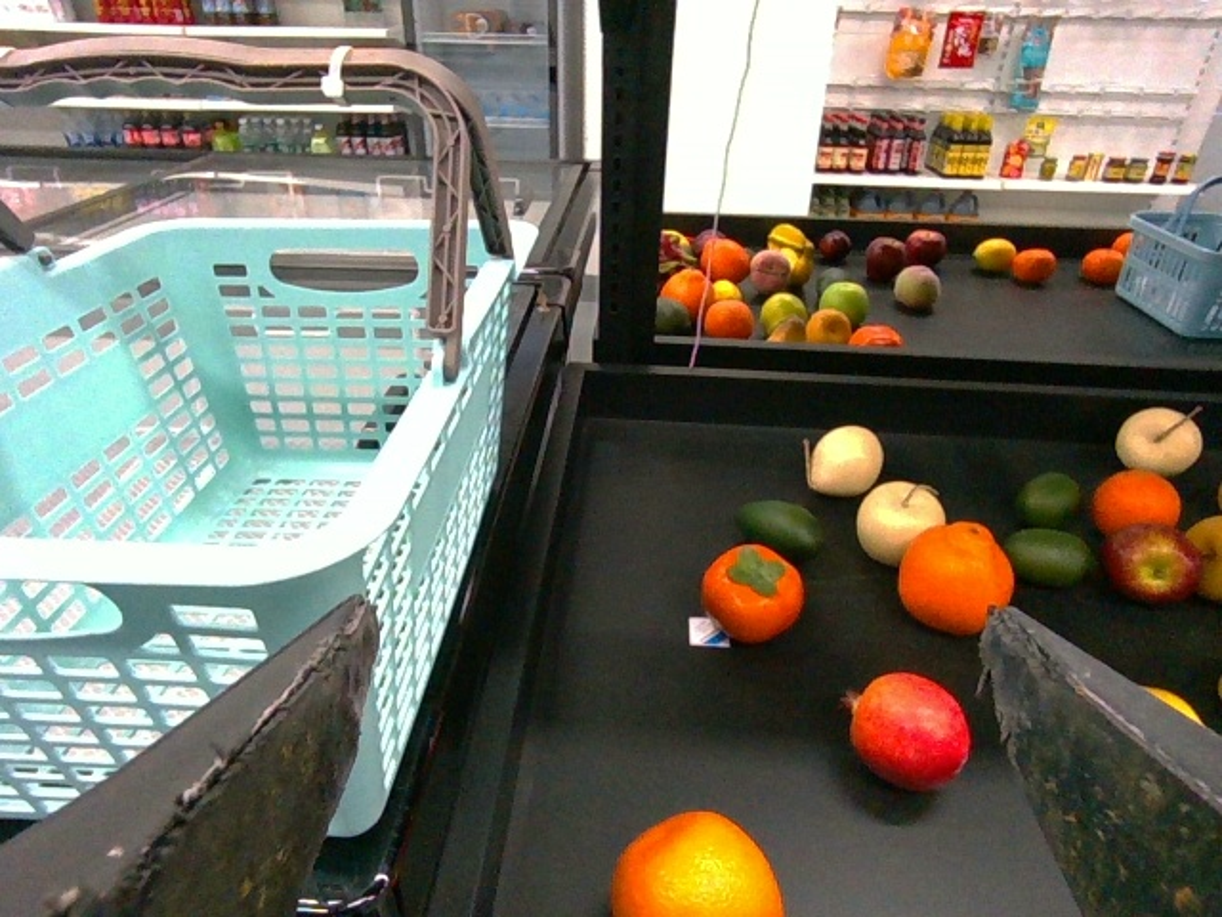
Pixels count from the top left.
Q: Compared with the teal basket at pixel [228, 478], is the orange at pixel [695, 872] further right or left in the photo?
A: Right
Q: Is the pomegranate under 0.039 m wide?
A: No
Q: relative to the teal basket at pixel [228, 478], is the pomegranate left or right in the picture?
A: Right
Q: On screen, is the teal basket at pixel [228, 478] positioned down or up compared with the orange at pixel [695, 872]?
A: Up
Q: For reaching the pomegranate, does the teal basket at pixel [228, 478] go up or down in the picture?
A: Down
